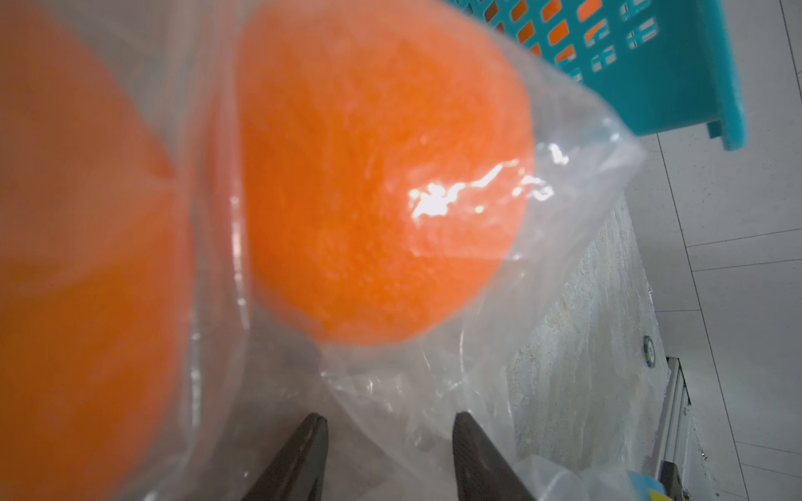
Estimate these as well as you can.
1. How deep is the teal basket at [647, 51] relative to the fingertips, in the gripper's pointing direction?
7.0 cm.
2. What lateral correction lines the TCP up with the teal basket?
Right: 10.0 cm.
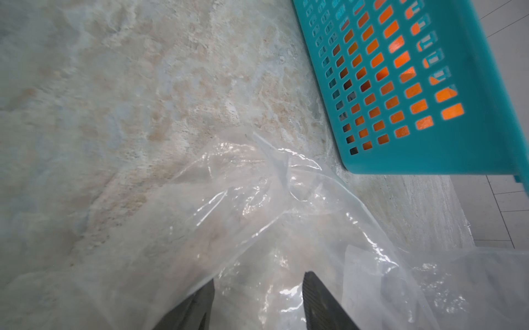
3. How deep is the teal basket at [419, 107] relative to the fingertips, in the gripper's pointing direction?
6.2 cm.
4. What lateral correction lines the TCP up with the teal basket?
Right: 10.5 cm.
